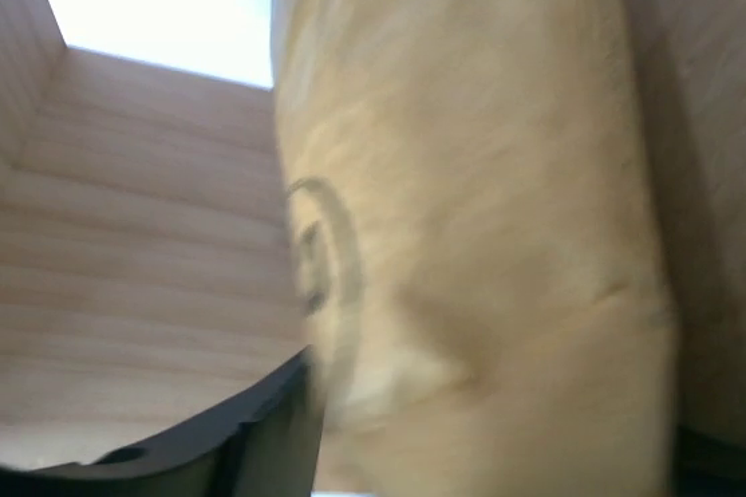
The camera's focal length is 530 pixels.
| claw tip to the tan bag located at (492, 324) distance | 2.5 in |
